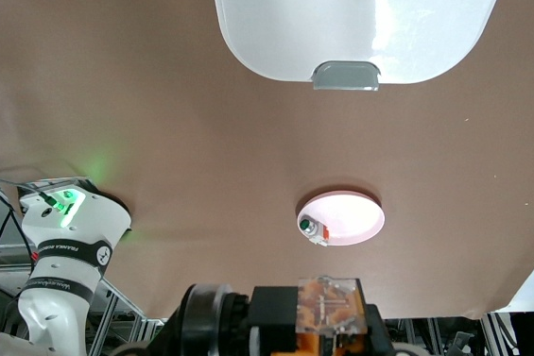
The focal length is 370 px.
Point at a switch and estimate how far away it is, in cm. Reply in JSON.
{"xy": [314, 230], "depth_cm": 80.1}
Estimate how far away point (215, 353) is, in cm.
12.3
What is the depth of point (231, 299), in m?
0.137
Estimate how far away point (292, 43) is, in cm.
33.1
